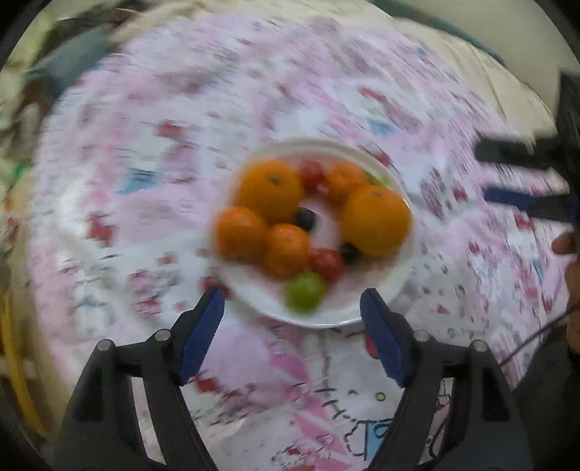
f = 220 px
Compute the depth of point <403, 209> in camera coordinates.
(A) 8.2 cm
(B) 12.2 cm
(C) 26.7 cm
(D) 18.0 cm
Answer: (D) 18.0 cm
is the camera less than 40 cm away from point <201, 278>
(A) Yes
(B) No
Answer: (A) Yes
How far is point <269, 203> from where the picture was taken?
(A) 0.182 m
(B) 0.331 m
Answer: (A) 0.182 m
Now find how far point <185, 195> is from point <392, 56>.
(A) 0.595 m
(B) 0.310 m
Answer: (A) 0.595 m
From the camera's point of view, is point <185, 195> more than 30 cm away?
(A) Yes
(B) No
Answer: (B) No
